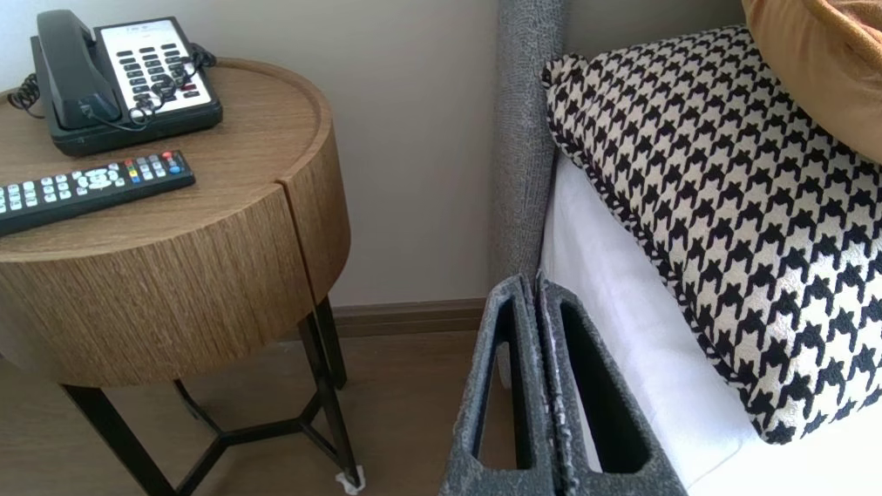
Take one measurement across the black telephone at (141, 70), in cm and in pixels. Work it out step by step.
Actual size: about 22.3 cm
Endpoints: (17, 91), (214, 59)
Size in the image = sqrt((214 - 17)^2 + (91 - 59)^2) = 200 px
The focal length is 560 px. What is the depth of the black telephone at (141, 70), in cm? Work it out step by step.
Distance from the camera = focal length * actual size / size in the image = 560 * 22.3 / 200 = 62.4 cm
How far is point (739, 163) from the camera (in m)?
0.357
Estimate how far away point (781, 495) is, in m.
0.314
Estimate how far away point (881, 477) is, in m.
0.320
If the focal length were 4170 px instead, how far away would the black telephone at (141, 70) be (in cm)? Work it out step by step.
Distance from the camera = focal length * actual size / size in the image = 4170 * 22.3 / 200 = 465.0 cm
